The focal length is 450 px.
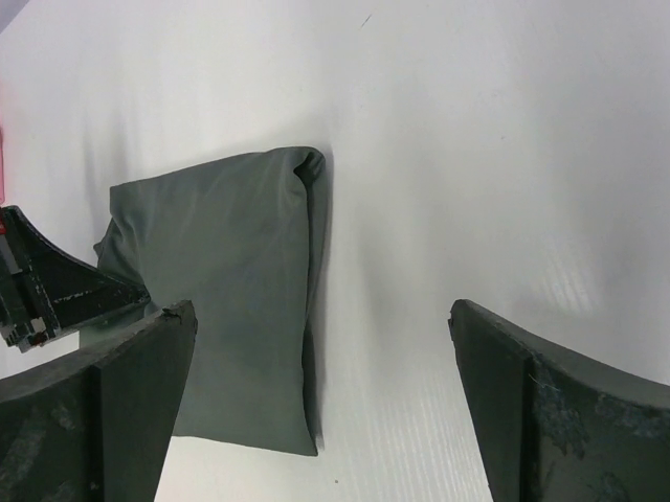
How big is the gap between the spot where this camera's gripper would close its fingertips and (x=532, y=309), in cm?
13.0

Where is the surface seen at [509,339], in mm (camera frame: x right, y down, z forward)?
(40, 21, 105)

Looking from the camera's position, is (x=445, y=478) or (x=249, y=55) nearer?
(x=445, y=478)

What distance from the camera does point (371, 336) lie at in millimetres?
273

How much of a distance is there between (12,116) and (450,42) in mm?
583

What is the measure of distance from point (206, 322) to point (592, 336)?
25.0 centimetres

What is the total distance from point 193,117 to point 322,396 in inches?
10.03

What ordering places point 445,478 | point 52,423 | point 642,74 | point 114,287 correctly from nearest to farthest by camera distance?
1. point 52,423
2. point 642,74
3. point 445,478
4. point 114,287

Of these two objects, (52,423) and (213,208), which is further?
(213,208)

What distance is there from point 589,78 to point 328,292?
185 millimetres

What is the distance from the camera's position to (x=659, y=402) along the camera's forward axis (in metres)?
0.066

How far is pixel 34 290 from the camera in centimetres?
30.4

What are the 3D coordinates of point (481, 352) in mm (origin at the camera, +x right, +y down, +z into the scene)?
(39, 28, 123)

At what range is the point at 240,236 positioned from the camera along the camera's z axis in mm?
335

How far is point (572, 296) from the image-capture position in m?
0.219

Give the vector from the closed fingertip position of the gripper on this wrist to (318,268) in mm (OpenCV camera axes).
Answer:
(-7, -9, 149)

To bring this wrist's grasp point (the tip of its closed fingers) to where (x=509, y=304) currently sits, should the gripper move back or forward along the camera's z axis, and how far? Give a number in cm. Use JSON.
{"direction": "forward", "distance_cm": 8.5}

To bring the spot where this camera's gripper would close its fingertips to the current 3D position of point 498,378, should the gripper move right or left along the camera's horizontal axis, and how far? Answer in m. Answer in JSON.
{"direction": "right", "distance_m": 0.044}

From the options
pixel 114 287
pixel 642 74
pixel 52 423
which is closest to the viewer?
pixel 52 423

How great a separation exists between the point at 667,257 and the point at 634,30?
0.110 m

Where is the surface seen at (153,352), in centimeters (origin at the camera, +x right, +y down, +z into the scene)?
(-4.6, 2.6, 11.3)

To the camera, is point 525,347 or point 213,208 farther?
point 213,208

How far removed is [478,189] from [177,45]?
0.312 m

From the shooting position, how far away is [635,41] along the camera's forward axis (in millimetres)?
218

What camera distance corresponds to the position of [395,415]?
0.259 m

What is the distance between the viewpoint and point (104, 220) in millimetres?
437

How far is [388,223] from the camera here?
27.5 centimetres
